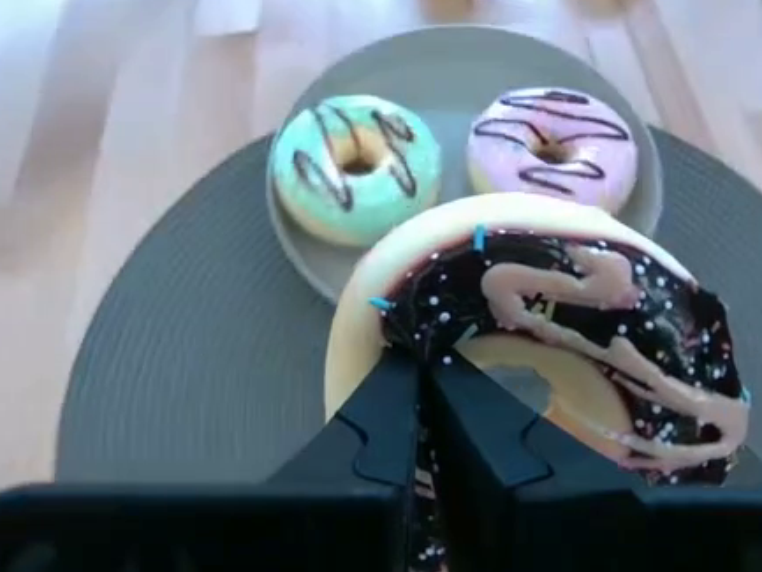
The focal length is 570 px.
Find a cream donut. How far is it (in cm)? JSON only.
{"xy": [511, 278], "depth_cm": 9.6}
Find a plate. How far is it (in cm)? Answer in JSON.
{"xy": [440, 69], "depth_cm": 33.3}
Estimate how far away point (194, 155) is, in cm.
33.2
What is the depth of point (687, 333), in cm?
9.8
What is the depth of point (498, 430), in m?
0.072
